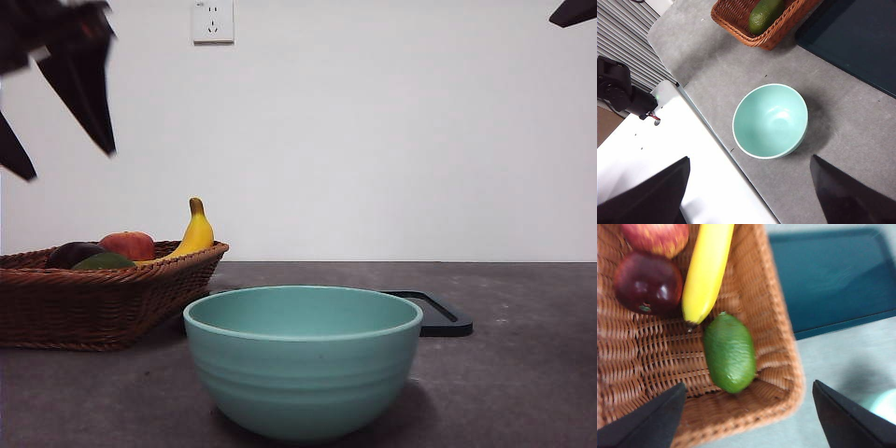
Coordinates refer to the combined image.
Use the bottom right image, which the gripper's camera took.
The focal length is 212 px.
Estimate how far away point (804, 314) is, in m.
0.302
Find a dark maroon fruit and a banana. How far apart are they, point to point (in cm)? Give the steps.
Dark maroon fruit: pixel (648, 282), depth: about 19.7 cm
Banana: pixel (706, 270), depth: about 22.7 cm
Offset across the image: about 5.2 cm
Depth offset = 22.7 - 19.7 = 3.0 cm
Straight-line distance = sqrt(offset across the image^2 + depth offset^2) = sqrt(5.2^2 + 3.0^2) = 6.0 cm
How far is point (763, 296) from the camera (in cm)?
24.1
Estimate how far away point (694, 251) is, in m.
0.232
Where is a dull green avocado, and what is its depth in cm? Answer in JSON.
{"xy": [730, 352], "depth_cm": 20.7}
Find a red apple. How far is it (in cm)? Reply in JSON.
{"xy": [655, 235], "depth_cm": 20.6}
